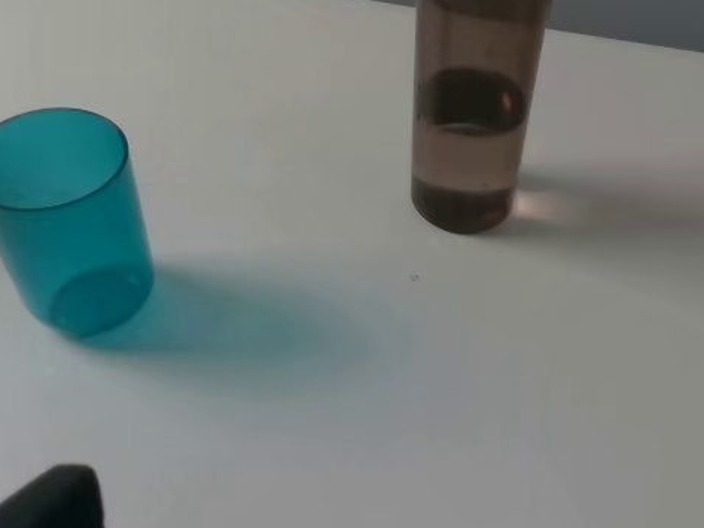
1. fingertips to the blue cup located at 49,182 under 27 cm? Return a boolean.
False
